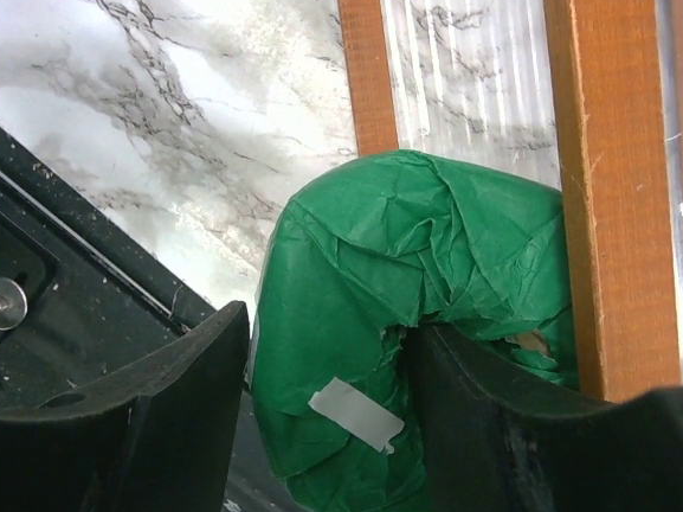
The range from the camera to pixel column 478, row 311 is 11.6 cm.
The distance between the lens and pixel column 609, row 168 is 9.4 cm.
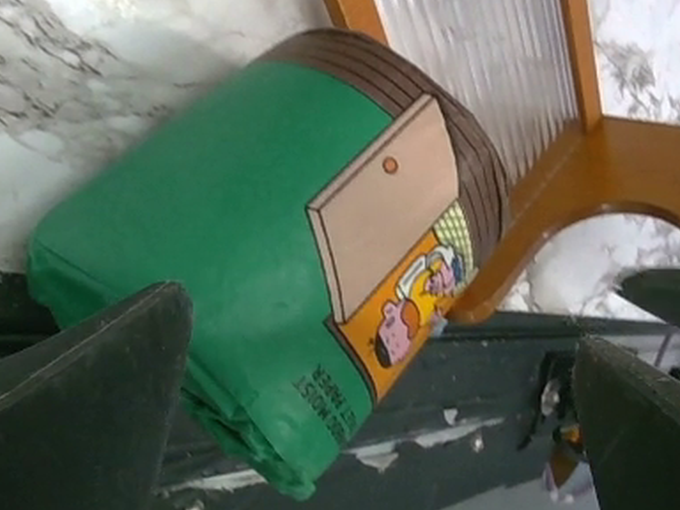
The range from the camera to pixel column 564, row 455 is 60.8 cm.
The distance between the lens and pixel column 38, row 255 is 19.8 cm.
